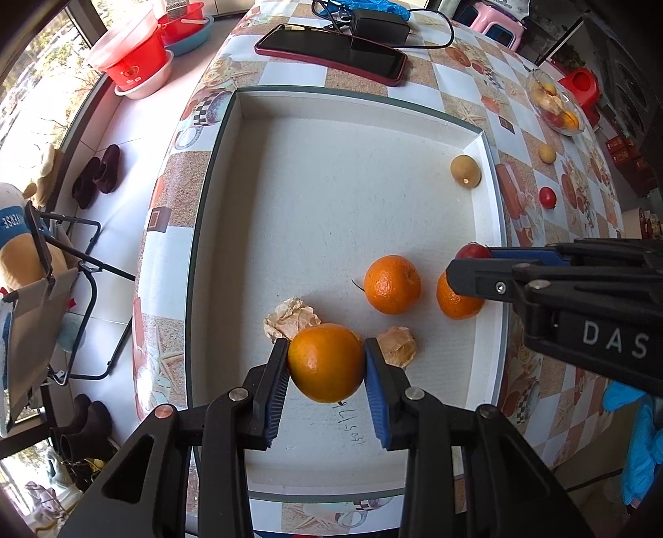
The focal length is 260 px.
### From where this photo was taken, how far away is the surface at 467,222, in cm? Round it. Reply in plain English.
It's about 18 centimetres away.

### The surface at 252,260 vs the surface at 417,392, which is nearer the lens? Reply in plain English.
The surface at 417,392, I think.

### Does the surface at 393,188 lie beyond 10 centimetres of the camera? True or false?
true

### Let me know the depth of the surface at 182,318. [cm] Round it. Reply in plain English.
Approximately 15 centimetres.

### Let me check the distance from the surface at 467,222 to the surface at 393,188. [cm] Round it. Reply in plain English.
It comes to 7 centimetres.

### Depth to the surface at 329,97, please. [cm] Round it. Reply in plain English.
Maybe 15 centimetres.

